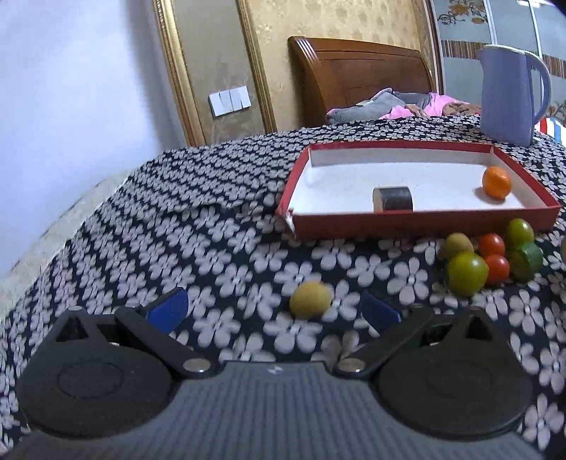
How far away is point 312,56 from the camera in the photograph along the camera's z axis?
1088 mm

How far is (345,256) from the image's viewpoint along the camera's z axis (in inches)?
8.79

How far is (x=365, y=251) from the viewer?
0.732 ft

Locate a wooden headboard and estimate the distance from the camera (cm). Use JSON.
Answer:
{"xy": [357, 78], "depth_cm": 131.3}

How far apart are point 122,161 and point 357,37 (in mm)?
1601

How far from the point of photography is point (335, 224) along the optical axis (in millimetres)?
226

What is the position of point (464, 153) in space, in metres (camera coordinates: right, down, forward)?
(0.295, -0.113, 0.322)

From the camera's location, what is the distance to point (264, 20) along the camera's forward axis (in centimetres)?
94.9

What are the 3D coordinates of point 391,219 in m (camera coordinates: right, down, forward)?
(0.098, -0.006, 0.210)

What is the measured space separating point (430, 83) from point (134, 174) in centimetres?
264.4

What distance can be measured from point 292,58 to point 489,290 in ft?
4.277

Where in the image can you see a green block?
[526, 261]

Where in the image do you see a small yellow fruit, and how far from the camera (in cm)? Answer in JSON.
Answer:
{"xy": [310, 299], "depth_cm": 17.8}

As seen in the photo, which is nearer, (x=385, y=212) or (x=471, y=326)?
(x=471, y=326)

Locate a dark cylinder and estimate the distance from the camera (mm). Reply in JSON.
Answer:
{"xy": [393, 199], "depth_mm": 229}

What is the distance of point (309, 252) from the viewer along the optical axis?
237 mm

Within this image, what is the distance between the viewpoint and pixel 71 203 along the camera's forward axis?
71.2 centimetres

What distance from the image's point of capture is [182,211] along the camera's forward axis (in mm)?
351

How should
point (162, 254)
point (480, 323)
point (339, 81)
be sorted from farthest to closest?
1. point (339, 81)
2. point (162, 254)
3. point (480, 323)

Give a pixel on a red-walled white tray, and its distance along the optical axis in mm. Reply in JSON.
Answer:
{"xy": [417, 226], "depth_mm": 209}

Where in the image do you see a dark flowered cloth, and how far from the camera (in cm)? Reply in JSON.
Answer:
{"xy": [212, 248], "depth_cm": 27.6}

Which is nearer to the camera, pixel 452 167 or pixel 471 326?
pixel 471 326

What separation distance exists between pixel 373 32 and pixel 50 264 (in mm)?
2189
